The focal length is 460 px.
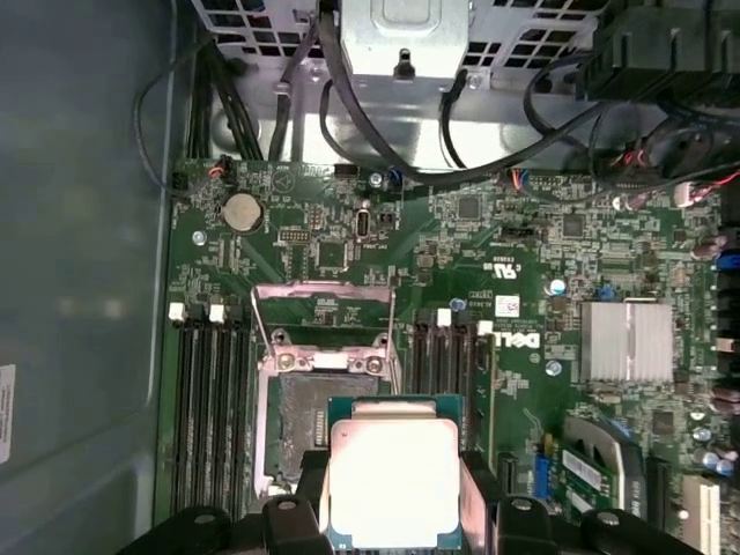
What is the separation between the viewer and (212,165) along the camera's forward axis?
25.2cm

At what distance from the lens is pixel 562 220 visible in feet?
0.83

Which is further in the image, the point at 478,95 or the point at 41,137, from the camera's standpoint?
the point at 478,95

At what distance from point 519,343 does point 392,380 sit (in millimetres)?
72

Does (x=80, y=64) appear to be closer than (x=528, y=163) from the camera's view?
Yes

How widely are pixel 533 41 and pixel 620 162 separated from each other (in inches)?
3.19

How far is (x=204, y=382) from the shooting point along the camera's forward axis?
0.24 m

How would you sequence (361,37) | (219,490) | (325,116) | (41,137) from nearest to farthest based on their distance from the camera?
1. (41,137)
2. (361,37)
3. (219,490)
4. (325,116)

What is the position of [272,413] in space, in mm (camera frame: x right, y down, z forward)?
(-50, 69, 243)

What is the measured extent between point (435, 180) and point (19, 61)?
0.574 feet

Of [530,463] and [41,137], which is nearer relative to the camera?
[41,137]

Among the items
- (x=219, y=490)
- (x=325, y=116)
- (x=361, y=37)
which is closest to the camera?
(x=361, y=37)

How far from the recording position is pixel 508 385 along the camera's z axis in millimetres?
248

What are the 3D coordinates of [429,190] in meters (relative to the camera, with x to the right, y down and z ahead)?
(0.034, -0.051, 0.253)

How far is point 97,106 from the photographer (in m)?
0.18

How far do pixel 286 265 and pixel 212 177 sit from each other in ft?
0.19

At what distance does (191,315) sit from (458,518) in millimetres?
156

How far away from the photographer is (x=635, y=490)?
0.18 metres

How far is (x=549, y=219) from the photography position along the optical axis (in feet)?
0.83

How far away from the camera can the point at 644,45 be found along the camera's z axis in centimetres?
18.1

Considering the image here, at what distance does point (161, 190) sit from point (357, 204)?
0.342 ft

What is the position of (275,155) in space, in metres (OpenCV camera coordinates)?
(-0.053, -0.073, 0.264)

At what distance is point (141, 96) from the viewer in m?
0.21
